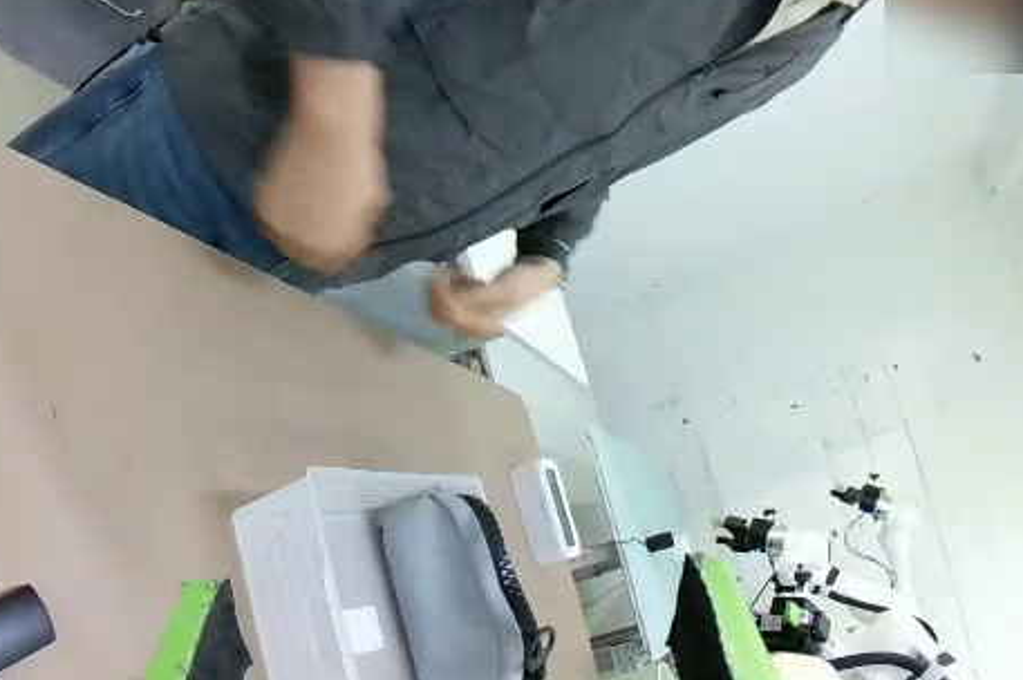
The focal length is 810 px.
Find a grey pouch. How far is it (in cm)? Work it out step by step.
Location: (477, 643)
Edge pixels: (401, 618), (517, 585)
Size in the image = √((517 − 401)² + (618 − 585)²) = 121 px
True size ≈ 10.1 cm
Distance from the camera = focal length × true size ÷ size in the image = 810 × 10.1 ÷ 121 = 67.6 cm
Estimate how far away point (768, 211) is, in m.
3.395
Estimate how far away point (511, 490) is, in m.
1.028
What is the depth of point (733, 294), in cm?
359.0
